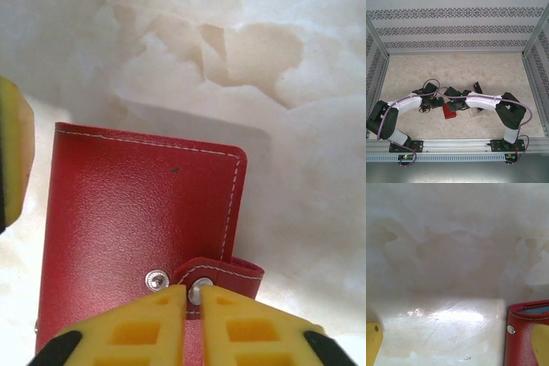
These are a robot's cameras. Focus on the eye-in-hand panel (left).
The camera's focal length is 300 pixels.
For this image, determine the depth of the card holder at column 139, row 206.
103 mm
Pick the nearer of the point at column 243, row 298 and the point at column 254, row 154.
the point at column 243, row 298
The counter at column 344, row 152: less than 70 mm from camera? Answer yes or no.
no
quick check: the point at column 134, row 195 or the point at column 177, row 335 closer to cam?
the point at column 177, row 335
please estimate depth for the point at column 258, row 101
115 mm
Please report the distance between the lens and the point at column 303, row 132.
114 mm
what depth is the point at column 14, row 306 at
145 mm
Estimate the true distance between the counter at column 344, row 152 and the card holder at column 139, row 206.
79 mm
